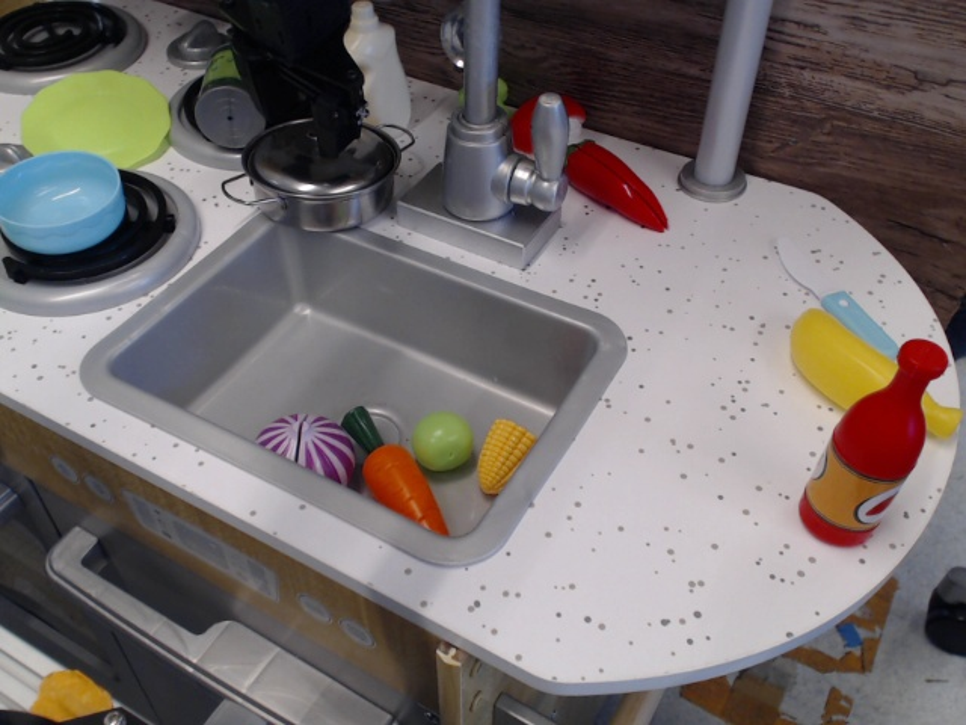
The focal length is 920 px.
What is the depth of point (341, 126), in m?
0.52
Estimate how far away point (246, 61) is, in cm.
52.3
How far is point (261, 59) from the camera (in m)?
0.53
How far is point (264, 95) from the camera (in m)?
0.55
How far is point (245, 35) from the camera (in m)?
0.52
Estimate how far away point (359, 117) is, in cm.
50.8
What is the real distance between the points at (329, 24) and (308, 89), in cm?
3.8
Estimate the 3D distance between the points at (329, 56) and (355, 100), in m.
0.03
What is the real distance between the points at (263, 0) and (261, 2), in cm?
0.2
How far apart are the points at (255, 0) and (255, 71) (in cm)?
7.9
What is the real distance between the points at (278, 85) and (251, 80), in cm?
2.4
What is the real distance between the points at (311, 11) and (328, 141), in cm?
7.3
